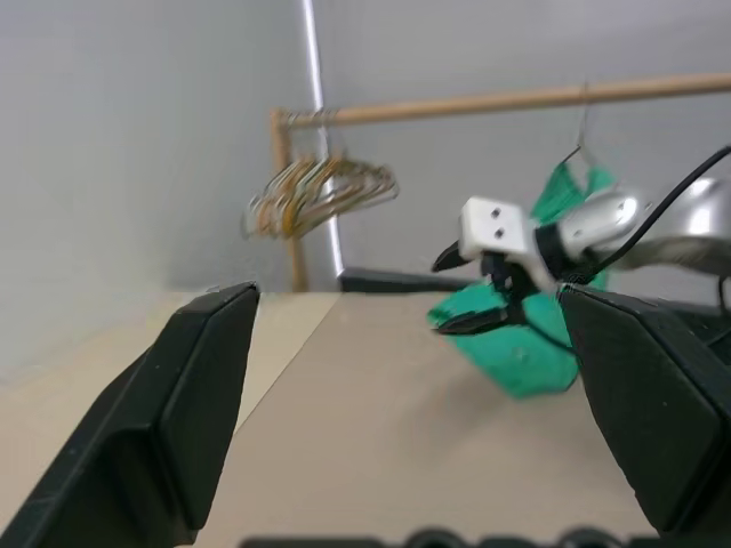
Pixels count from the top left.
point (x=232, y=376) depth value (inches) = 3.4
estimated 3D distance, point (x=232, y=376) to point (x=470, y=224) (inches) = 11.9
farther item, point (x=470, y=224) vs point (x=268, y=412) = point (x=268, y=412)
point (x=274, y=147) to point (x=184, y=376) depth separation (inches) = 28.1
